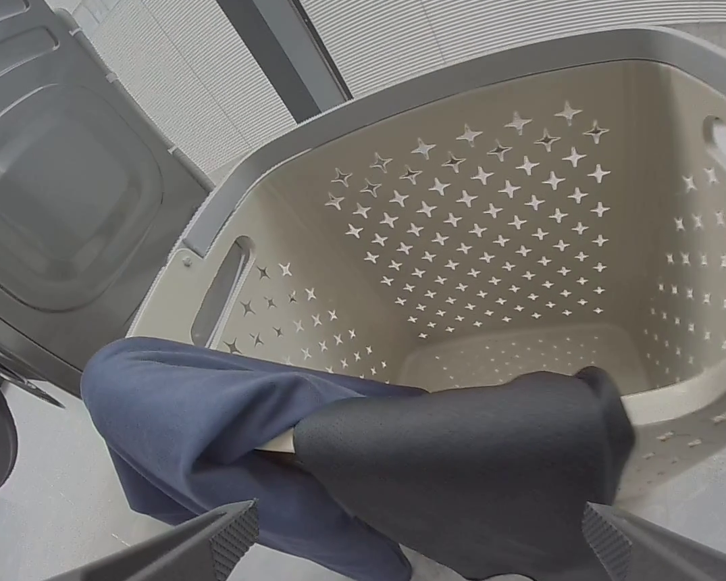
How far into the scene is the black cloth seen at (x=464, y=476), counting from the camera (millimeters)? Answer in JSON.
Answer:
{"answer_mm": 101}
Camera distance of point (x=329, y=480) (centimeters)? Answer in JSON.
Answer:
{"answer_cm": 12.6}
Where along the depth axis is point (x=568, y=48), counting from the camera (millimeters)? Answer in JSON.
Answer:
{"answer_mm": 196}
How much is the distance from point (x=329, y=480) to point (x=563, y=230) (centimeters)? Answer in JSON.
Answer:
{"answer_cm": 31.0}
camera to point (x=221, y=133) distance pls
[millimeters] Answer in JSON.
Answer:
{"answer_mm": 968}
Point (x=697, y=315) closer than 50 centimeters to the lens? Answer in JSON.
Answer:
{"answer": true}
